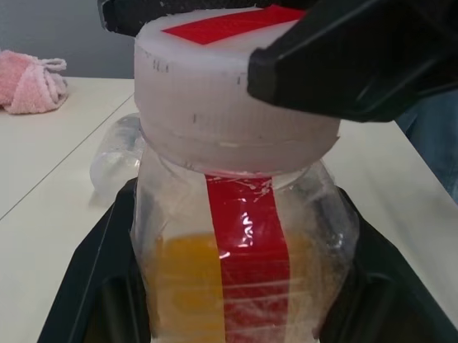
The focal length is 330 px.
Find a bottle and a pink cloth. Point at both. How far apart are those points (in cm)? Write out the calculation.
Bottle: pixel (258, 266), depth ≈ 5.6 cm
Pink cloth: pixel (16, 82), depth ≈ 48.8 cm
Offset in the image plane ≈ 30.4 cm
Depth offset = 48.8 - 5.6 = 43.2 cm
Total distance = √(offset in the image plane² + depth offset²) = √(30.4² + 43.2²) = 52.8 cm
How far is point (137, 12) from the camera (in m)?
0.071
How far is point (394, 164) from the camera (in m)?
0.361
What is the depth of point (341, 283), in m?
0.060
